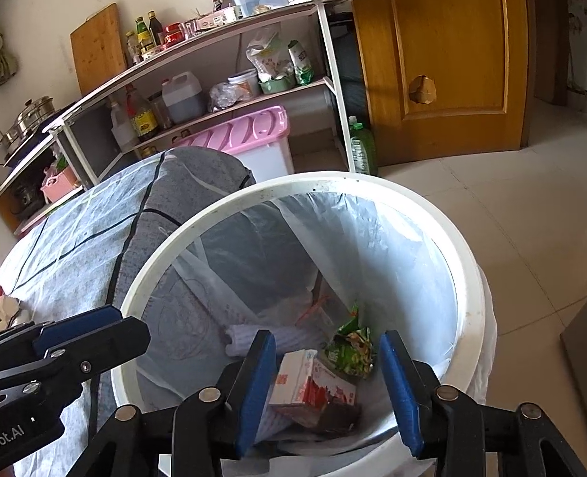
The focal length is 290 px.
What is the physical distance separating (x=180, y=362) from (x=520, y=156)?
155.0 centimetres

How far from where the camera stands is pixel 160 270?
0.743 ft

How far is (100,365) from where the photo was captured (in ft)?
0.322

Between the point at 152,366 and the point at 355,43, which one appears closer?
the point at 152,366

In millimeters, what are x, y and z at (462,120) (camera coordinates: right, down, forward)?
(702, -531, 1030)

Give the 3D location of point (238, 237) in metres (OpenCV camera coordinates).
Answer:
(-0.052, -0.001, 0.274)

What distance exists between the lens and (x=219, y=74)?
1.169m

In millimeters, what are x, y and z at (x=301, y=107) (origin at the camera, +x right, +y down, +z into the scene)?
(26, -611, 1270)

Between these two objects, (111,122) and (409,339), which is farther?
(111,122)

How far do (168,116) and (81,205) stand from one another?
91.2 centimetres

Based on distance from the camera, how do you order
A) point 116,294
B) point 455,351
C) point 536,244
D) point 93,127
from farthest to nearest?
point 93,127
point 536,244
point 116,294
point 455,351

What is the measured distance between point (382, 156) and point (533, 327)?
2.904 ft

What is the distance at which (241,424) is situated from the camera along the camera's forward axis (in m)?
0.066

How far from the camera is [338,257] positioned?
0.880ft

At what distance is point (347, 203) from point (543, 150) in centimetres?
157.2

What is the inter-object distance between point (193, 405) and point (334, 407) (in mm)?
173

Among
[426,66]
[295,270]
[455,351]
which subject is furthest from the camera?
[426,66]

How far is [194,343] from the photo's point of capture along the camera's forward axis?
0.232 meters

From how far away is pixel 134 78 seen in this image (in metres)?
0.878

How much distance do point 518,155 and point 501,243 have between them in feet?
2.252

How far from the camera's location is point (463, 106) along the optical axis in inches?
39.12

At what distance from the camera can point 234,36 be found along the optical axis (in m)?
1.080

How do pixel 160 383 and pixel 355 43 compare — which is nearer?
pixel 160 383
